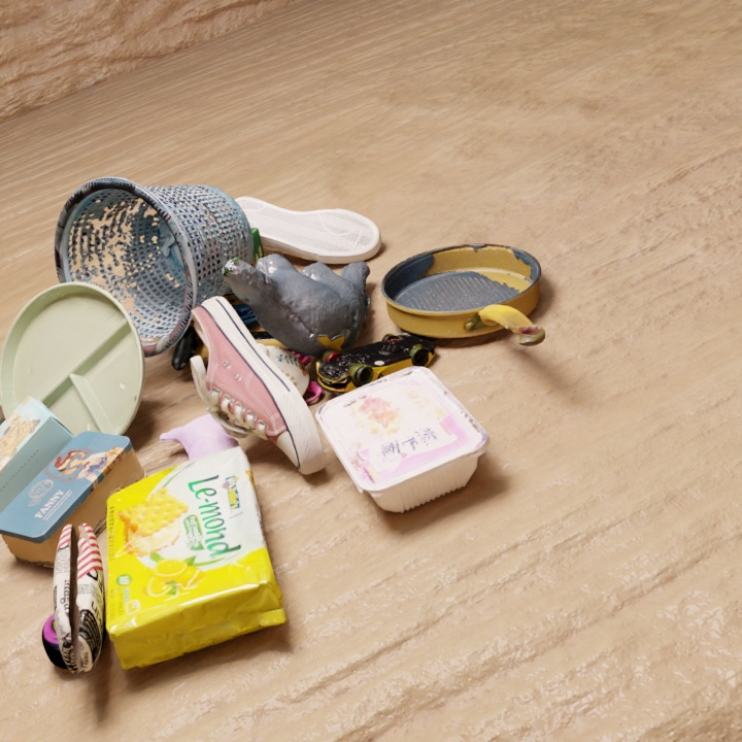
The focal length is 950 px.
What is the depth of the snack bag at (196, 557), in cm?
92.2
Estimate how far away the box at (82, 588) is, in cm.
86.9
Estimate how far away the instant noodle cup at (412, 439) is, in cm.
97.1
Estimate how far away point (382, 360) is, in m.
1.100
